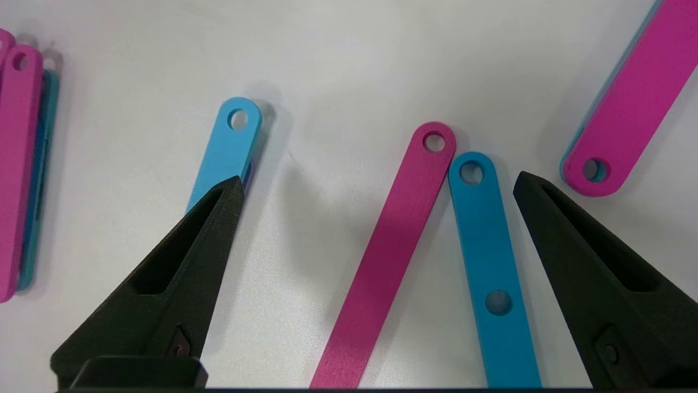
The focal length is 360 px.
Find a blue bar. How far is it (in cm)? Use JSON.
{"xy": [488, 262], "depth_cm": 13.4}
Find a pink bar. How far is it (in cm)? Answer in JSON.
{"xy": [389, 250], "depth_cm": 14.1}
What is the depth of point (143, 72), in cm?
17.8
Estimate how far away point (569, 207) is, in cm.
10.1
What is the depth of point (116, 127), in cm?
17.8
